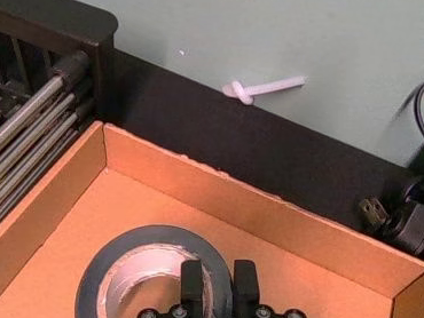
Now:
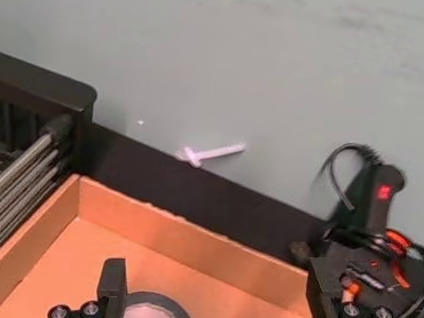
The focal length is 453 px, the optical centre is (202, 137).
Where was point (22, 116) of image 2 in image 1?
[37, 52]
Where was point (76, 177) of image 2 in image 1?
[98, 125]
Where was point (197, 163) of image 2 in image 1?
[247, 99]
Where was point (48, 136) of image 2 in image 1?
[59, 79]
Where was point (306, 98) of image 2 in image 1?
[386, 17]
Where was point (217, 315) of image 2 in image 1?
[268, 287]
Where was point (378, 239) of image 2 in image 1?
out of view
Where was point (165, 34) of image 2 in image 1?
out of view
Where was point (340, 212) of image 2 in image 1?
out of view
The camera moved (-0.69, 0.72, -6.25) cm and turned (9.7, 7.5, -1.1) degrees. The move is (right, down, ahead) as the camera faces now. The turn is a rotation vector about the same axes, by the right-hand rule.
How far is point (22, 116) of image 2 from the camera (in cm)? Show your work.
Match in image 1: (37, 52)
Lens distortion: small
Without the rotation = (37, 52) rotated by (-9.7, -7.5, 1.1) degrees = (-29, 123)
Parallax in x = -29 − 22 = -51 px
Pixels from centre = -29 − 202 = -231 px
Depth = (focal length × move right − pixels from centre × move ahead) / parallax = (453 × (-0.69) − (-231) × (-6.25)) / (-51) = (-312.57 − 1443.75) / (-51) = -1756.32 / (-51) = 34.4 cm
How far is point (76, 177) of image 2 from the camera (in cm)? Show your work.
Match in image 1: (98, 125)
Lens distortion: small
Without the rotation = (98, 125) rotated by (-9.7, -7.5, 1.1) degrees = (31, 201)
Parallax in x = 31 − 76 = -45 px
Pixels from centre = 31 − 202 = -171 px
Depth = (focal length × move right − pixels from centre × move ahead) / parallax = (453 × (-0.69) − (-171) × (-6.25)) / (-45) = (-312.57 − 1068.75) / (-45) = -1381.32 / (-45) = 30.7 cm
